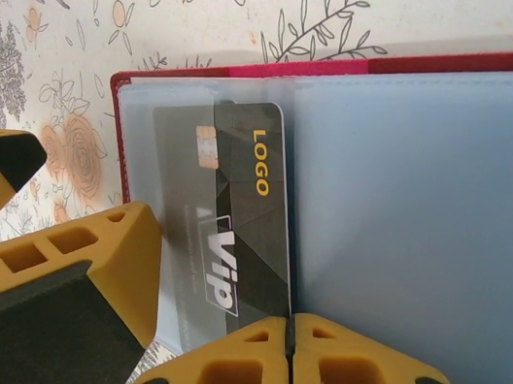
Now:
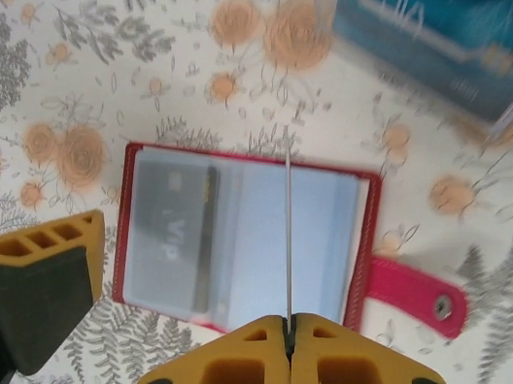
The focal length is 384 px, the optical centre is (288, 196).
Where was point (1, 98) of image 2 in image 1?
[16, 105]
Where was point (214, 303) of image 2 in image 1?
hidden
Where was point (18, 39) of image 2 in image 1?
[6, 23]
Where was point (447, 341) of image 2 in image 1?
out of view
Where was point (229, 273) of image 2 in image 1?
hidden
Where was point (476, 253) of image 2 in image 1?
out of view
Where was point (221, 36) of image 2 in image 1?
out of view
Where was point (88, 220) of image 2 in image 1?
moved
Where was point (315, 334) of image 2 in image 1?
on the gripper
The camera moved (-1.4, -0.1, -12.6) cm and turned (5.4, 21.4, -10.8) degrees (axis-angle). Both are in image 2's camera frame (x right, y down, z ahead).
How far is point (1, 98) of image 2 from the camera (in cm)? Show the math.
Match in image 1: (16, 105)
Lens distortion: small
Without the rotation = (16, 105) rotated by (-5.4, -21.4, 10.8) degrees = (-244, 24)
Disparity in x = -244 - 1 = -245 px
Pixels from centre = -244 - 288 = -532 px
Depth = (focal length · move right - pixels from centre · move ahead) / disparity = (384 · (-1.4) - (-532) · (-12.6)) / (-245) = (-537.6 - 6703.2) / (-245) = -7240.8 / (-245) = 29.6 cm
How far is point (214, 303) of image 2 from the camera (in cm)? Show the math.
Match in image 1: hidden, so can't triangulate
Depth by eye ≈ 22.7 cm
